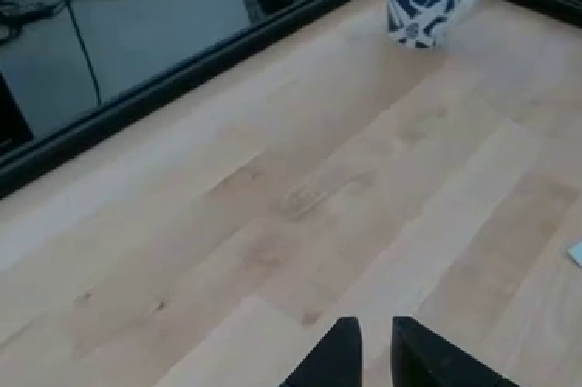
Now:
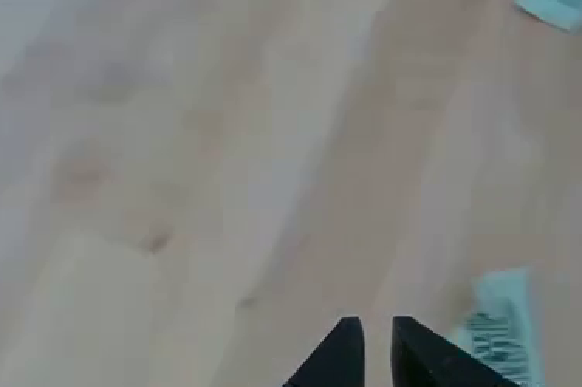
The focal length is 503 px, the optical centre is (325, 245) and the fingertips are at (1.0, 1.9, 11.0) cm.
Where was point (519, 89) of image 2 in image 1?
[560, 305]
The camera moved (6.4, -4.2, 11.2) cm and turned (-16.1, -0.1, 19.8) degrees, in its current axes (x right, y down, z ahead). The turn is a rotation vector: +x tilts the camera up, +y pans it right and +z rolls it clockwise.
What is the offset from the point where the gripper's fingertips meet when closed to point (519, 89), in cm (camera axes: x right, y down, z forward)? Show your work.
Same point in image 1: (560, 305)
Lens distortion: small, but the shift is too small to rely on once the turn is undone
Estimated depth ≈ 22.8 cm
Right of the camera = (x - centre x) · depth / focal length = (519 - 325) · 22.8 / 503 = 8.8 cm
Down from the camera = (y - centre y) · depth / focal length = (89 - 245) · 22.8 / 503 = -7.1 cm
From the fingertips = (right, down, depth) - fingertips = (8.8, -7.1, 22.8) - (1.0, 1.9, 11.0) = (7.8, -9.0, 11.8) cm
If I closed now, would that point be between the fingertips? no
